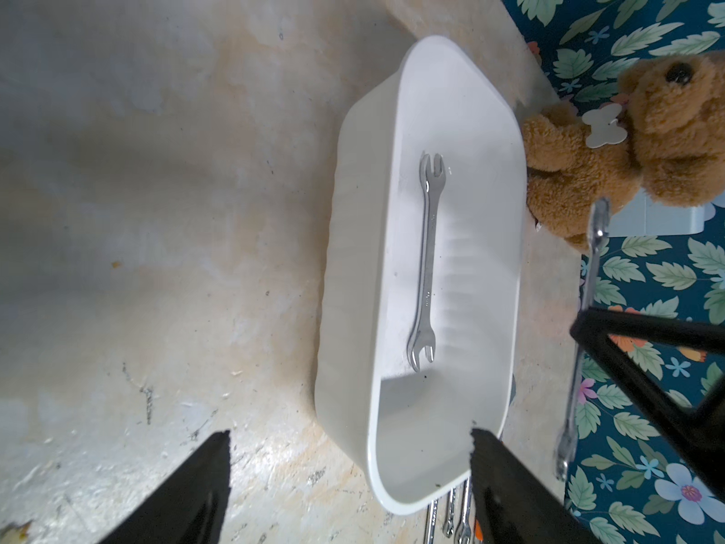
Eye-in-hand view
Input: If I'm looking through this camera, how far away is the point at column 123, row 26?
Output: Close to 0.126 m.
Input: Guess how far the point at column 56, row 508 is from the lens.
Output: Approximately 0.117 m.
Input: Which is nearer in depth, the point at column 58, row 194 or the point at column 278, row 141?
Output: The point at column 58, row 194, by the look of it.
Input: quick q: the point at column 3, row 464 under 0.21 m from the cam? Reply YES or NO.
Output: YES
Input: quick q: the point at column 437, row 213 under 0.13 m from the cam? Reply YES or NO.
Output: NO
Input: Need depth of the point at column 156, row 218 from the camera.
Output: That's 0.136 m.
